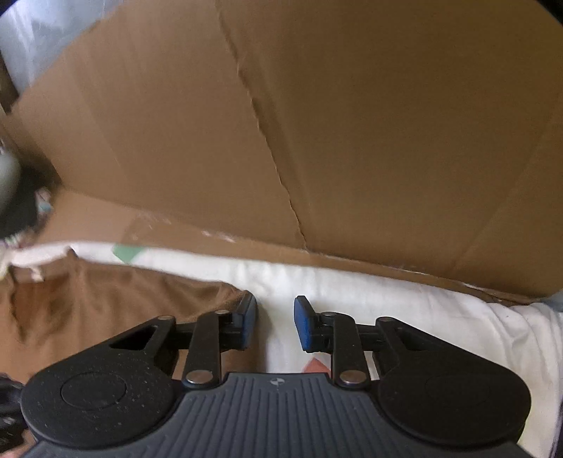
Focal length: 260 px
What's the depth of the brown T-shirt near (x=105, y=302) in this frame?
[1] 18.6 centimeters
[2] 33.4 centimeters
[1]
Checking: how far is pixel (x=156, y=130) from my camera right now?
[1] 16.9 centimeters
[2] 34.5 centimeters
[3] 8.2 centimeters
[1]
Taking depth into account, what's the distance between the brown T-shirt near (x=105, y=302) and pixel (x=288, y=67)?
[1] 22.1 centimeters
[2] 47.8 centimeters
[1]
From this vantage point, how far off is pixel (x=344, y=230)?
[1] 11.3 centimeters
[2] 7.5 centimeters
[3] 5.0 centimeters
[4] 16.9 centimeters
[4]
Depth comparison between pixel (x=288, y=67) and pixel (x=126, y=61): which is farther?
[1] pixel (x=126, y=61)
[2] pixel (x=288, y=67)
[1]
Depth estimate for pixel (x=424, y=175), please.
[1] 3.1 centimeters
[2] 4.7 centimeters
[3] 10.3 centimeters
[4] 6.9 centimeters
[3]
